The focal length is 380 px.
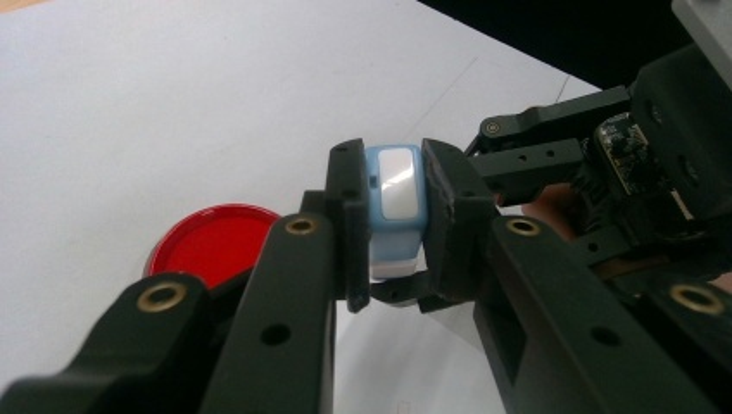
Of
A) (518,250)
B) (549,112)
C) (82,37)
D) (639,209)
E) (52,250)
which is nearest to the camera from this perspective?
(518,250)

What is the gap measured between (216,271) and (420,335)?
0.360 ft

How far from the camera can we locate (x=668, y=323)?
0.058 meters

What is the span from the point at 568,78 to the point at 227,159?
0.366 meters

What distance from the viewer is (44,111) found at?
23.2 cm

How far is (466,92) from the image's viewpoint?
34.8 cm

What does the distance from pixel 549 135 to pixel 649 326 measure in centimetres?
10.0

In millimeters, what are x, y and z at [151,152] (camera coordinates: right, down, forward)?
(-134, -34, 232)

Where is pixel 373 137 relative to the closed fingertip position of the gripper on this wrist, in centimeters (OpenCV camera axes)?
(0.1, -4.9, 17.7)

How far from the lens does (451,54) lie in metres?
0.385

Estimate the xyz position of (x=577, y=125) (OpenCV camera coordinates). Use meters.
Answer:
(0.081, -0.032, 0.143)

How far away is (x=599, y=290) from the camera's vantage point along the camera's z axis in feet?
0.200

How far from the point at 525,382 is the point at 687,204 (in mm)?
85

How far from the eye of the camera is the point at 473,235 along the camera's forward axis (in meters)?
0.087

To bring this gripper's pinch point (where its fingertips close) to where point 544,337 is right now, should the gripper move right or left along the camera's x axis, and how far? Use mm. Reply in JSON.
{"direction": "right", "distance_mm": 23}

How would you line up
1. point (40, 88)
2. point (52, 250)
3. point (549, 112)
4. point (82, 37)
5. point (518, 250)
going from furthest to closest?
point (82, 37), point (40, 88), point (52, 250), point (549, 112), point (518, 250)

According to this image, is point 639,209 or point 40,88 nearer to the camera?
point 639,209

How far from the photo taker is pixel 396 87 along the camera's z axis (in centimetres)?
33.0

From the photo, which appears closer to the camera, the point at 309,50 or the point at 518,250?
the point at 518,250

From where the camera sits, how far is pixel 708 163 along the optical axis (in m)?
0.093

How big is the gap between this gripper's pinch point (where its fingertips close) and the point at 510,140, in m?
0.070

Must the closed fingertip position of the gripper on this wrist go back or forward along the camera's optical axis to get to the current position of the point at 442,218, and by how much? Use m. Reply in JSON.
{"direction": "back", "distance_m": 0.018}

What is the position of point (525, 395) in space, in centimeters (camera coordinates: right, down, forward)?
(2.8, 3.3, 6.5)

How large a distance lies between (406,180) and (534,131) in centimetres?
7.0

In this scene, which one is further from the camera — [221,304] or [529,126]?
[529,126]

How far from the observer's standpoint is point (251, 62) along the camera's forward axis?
0.306 meters

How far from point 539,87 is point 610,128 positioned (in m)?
0.282
